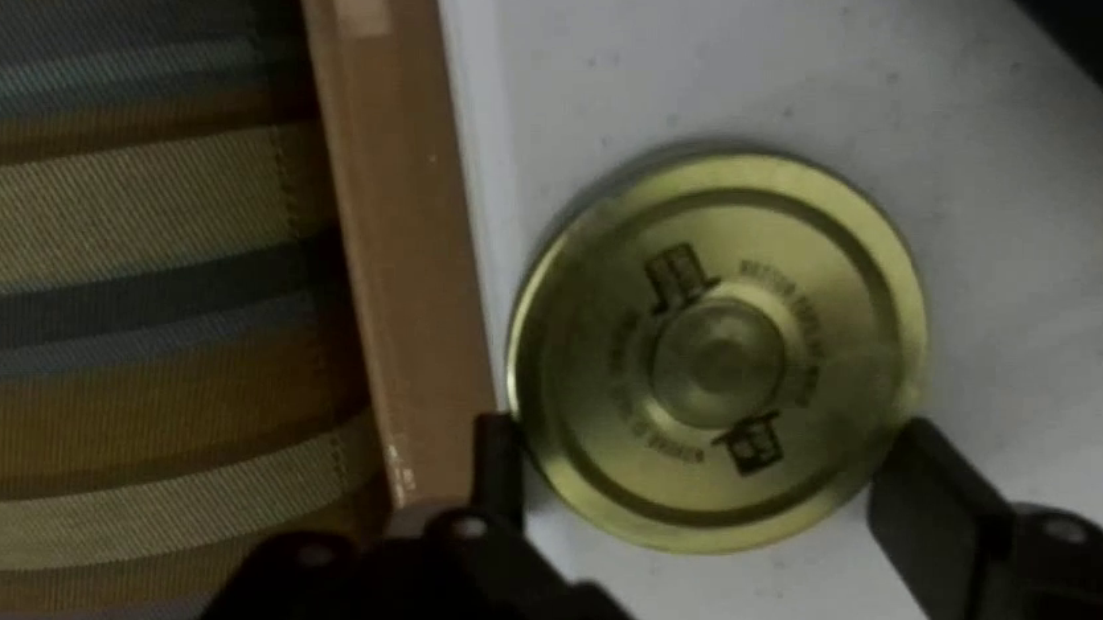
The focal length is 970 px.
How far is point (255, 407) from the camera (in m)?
0.212
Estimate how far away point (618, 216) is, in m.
0.146
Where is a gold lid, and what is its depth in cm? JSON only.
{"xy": [716, 347], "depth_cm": 15.2}
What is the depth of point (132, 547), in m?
0.216
